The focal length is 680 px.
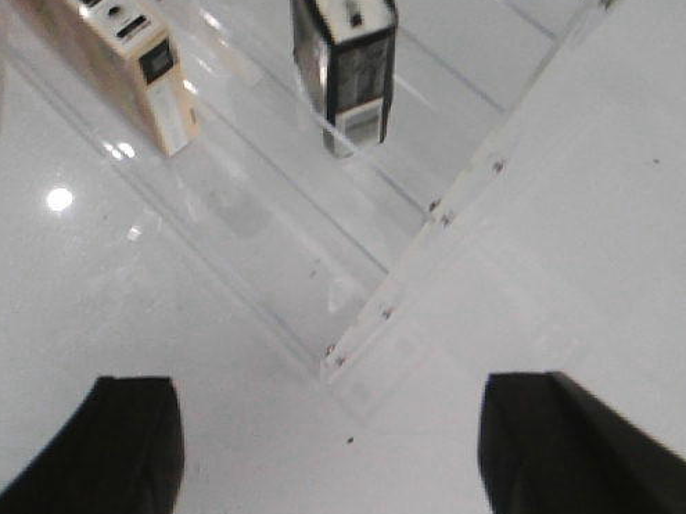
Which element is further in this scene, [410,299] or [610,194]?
[610,194]

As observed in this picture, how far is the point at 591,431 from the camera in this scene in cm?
9.4

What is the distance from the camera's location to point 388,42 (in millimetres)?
222

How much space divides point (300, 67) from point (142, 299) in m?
0.14

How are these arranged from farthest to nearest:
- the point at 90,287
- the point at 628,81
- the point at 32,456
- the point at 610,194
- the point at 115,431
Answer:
1. the point at 628,81
2. the point at 610,194
3. the point at 90,287
4. the point at 32,456
5. the point at 115,431

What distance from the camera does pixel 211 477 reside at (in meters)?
0.31

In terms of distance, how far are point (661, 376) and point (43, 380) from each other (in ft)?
0.96

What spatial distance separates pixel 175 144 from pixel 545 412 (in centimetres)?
29.0

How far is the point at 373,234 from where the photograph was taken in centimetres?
35.4

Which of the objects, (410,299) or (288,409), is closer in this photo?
(288,409)

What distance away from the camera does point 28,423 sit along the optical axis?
31.3 centimetres

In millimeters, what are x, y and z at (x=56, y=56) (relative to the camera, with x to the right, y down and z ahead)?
(-164, -115, 385)

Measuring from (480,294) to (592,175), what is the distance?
0.09 m

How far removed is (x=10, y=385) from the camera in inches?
12.55

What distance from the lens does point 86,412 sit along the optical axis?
10.0cm

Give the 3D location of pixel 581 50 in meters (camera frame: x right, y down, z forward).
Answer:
(0.138, -0.120, 0.402)

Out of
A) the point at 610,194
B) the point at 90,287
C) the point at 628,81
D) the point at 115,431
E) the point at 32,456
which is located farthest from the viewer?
the point at 628,81

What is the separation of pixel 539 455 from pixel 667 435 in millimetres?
266

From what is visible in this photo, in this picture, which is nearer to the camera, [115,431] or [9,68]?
[115,431]

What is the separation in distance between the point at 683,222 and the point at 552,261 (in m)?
0.07

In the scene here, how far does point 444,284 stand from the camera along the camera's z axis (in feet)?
1.14

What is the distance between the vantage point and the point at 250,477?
0.31 m

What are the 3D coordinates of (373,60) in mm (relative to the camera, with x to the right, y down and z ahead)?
(10, -66, 227)
